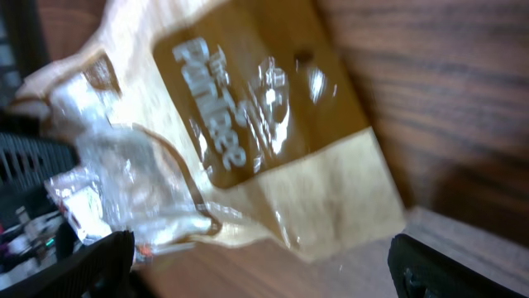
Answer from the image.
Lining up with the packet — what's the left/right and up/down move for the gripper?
Left 18 mm, then up 52 mm
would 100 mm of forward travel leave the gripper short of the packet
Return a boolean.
False
